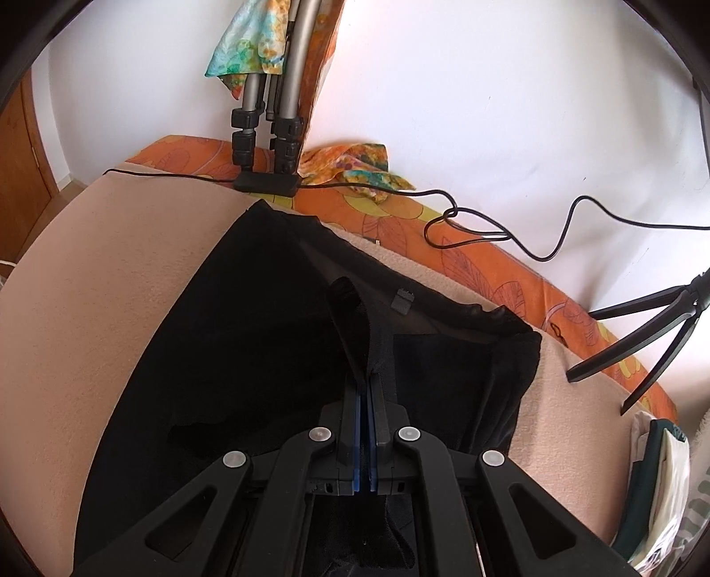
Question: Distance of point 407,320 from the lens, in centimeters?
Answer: The camera is 19.7cm from point 407,320.

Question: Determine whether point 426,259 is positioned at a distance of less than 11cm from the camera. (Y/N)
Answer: N

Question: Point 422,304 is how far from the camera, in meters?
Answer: I'd say 0.207m.

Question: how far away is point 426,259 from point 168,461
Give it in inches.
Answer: I'd say 9.9in.

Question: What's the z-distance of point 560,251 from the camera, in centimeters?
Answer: 24.4cm from the camera.

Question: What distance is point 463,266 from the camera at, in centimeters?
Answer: 24.7cm.

